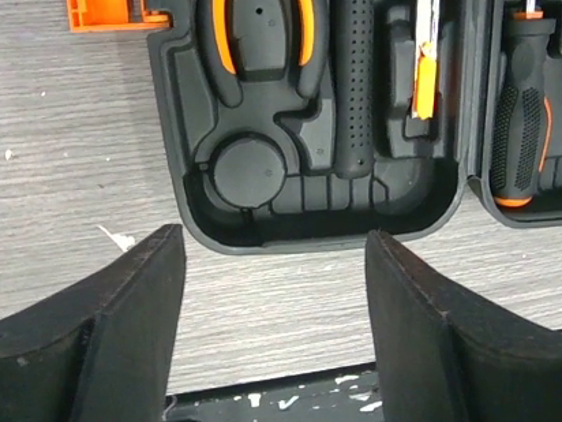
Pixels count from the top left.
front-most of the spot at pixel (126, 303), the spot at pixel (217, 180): The spot at pixel (126, 303).
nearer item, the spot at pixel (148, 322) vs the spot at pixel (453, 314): The spot at pixel (453, 314).
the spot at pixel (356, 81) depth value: 248 mm.
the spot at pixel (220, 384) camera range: 321 mm.
